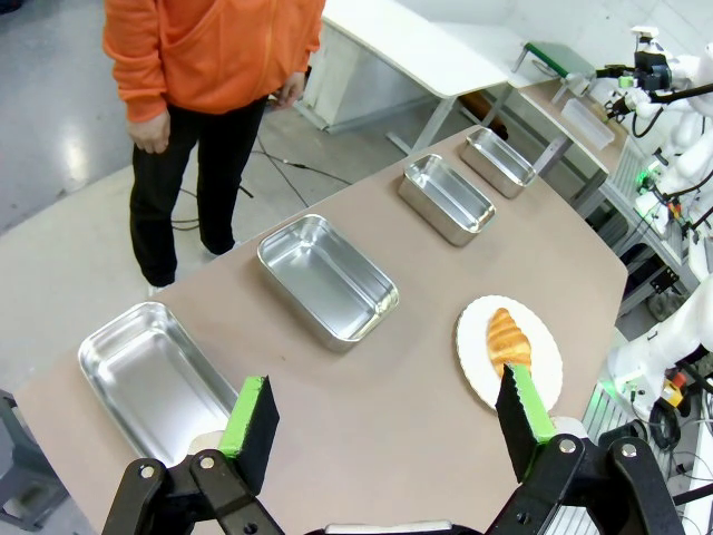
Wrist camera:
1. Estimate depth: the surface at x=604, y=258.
Approx. 94.1 cm.
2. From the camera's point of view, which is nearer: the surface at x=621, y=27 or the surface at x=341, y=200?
The surface at x=341, y=200.
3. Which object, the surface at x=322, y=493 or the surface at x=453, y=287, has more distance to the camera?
The surface at x=453, y=287.
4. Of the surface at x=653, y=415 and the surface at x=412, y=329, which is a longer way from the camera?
The surface at x=653, y=415.
